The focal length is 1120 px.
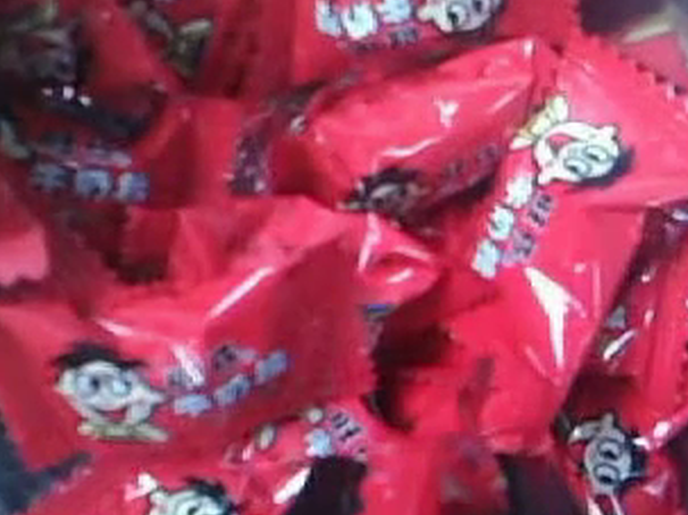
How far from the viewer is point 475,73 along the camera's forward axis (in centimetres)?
14.1

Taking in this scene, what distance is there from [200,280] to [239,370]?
0.01m

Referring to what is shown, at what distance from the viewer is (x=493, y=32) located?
143 millimetres

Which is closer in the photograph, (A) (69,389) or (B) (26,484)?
(A) (69,389)

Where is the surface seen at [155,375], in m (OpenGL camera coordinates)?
(-0.021, -0.013, -0.129)

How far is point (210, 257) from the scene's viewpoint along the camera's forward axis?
13.4cm

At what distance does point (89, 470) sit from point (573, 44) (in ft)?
0.28

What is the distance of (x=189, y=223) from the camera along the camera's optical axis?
137mm

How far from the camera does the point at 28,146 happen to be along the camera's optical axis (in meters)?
0.13

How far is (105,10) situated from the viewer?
12.9 centimetres

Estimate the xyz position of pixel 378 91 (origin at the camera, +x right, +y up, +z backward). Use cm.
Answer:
(0.4, 2.1, -14.1)

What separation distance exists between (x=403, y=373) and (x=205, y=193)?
3.6cm

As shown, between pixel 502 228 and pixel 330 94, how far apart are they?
28 millimetres

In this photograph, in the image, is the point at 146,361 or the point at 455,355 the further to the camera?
the point at 455,355

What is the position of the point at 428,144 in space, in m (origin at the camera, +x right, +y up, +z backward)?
(0.011, 0.014, -0.140)

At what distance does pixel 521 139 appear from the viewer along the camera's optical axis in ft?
0.47

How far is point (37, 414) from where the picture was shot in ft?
0.43

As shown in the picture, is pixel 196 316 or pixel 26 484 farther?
pixel 26 484

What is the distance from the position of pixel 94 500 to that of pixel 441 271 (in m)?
0.05

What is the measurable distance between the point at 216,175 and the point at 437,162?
2.8cm

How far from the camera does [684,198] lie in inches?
5.33
